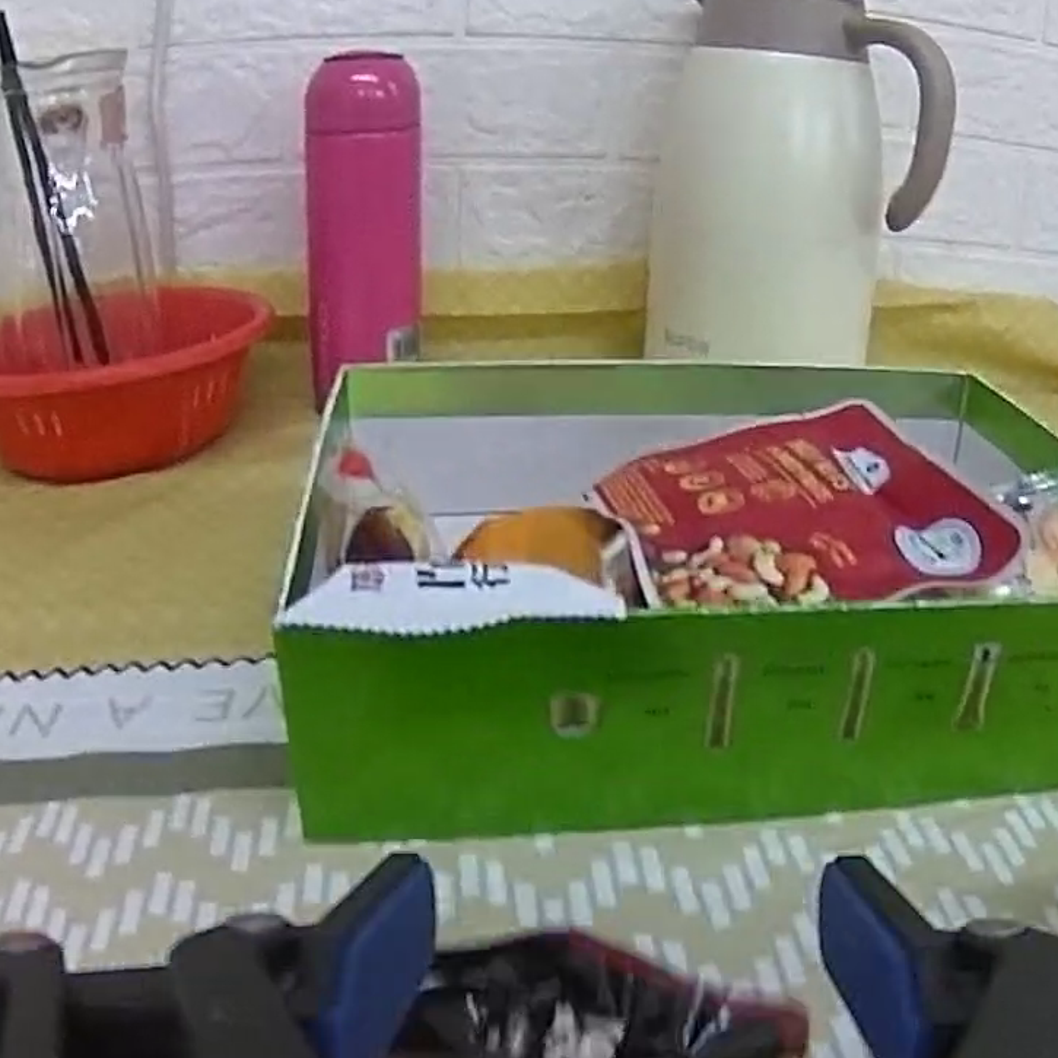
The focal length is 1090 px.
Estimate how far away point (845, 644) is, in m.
0.278
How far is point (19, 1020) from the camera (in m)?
0.076
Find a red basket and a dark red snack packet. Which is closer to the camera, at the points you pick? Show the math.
Red basket: at (133, 416), depth ≈ 47.2 cm
Dark red snack packet: at (815, 508), depth ≈ 34.1 cm
Depths: 34.1 < 47.2
Closer to the camera: dark red snack packet
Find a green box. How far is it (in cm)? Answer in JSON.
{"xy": [523, 726], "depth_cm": 27.4}
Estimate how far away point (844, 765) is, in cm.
30.0
